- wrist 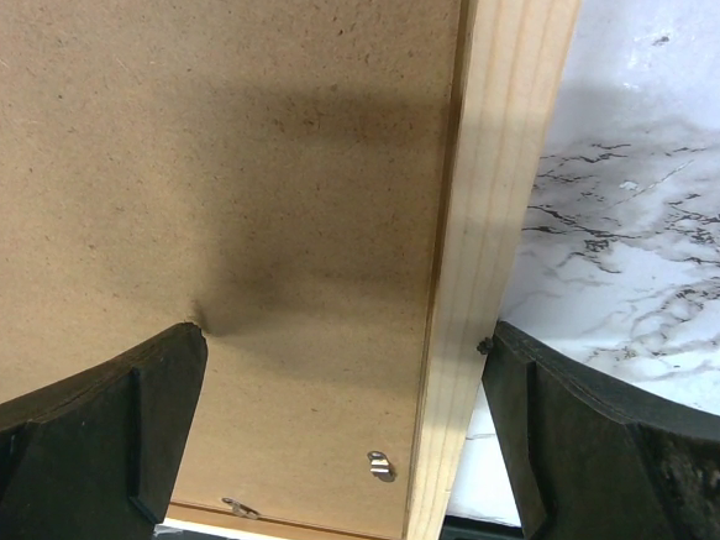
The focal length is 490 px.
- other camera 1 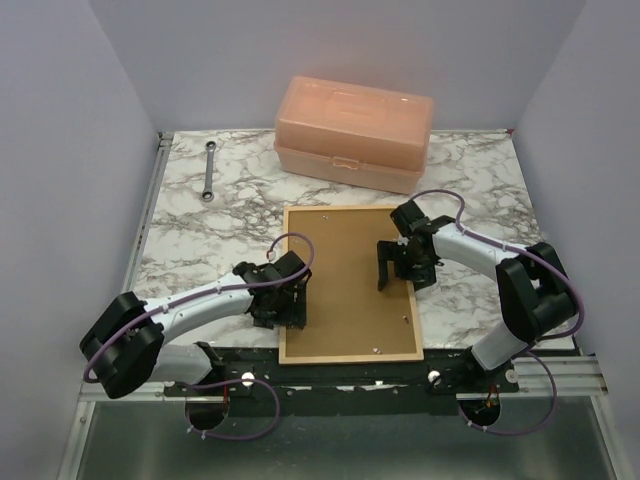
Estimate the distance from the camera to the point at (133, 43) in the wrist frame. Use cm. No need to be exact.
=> 10
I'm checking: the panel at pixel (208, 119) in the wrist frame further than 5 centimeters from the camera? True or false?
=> true
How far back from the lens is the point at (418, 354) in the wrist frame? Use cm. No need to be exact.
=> 15
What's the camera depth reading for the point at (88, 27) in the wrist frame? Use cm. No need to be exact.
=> 10
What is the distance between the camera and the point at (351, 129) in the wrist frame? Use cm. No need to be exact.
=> 11
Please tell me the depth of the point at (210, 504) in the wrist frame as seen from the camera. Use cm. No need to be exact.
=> 26
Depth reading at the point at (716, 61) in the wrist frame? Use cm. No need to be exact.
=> 9
